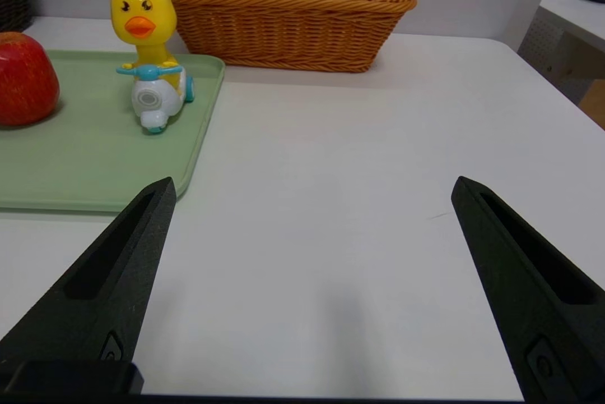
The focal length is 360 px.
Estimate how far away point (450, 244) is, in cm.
24.9
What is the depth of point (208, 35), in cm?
42.0
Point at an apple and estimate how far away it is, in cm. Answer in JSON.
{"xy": [1, 76], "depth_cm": 29.7}
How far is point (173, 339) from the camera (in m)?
0.19
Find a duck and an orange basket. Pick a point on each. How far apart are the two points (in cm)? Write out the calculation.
Duck: pixel (152, 73), depth: about 30.6 cm
Orange basket: pixel (289, 33), depth: about 40.8 cm
Difference in the image plane: about 14.3 cm
Depth difference = 40.8 - 30.6 = 10.2 cm
Total distance = sqrt(difference in the image plane^2 + depth difference^2) = sqrt(14.3^2 + 10.2^2) = 17.6 cm
